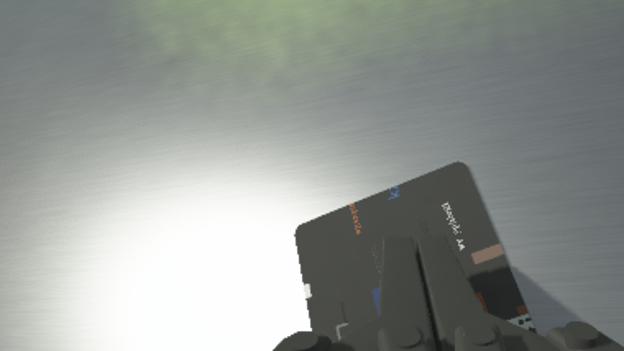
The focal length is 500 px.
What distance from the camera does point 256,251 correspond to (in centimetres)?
15.3

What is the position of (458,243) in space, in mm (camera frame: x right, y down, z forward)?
(38, 18, 125)

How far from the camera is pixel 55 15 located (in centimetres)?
27.1

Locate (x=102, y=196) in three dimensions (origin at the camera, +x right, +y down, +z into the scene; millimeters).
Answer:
(-76, 8, 194)

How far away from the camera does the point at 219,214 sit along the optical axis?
16.6 centimetres

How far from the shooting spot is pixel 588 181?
4.65 inches

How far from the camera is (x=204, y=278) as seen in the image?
0.16 metres

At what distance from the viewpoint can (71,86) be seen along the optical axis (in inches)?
9.27

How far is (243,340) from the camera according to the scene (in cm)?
14.2

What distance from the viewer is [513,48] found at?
0.14 m

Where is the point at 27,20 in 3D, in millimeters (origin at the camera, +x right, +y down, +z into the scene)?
(-148, -82, 281)

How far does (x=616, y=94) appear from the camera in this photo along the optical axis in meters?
0.12
